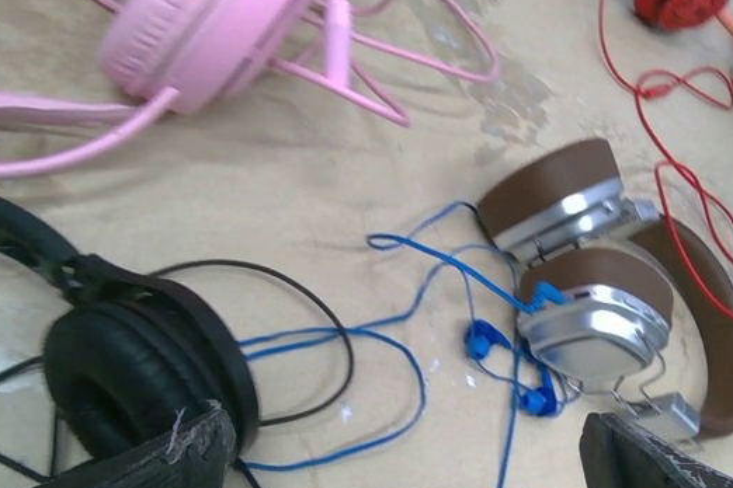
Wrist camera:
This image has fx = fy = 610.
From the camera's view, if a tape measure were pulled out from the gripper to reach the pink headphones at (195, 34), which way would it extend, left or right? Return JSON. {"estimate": "left"}
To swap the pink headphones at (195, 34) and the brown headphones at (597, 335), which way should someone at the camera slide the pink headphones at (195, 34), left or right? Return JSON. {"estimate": "right"}
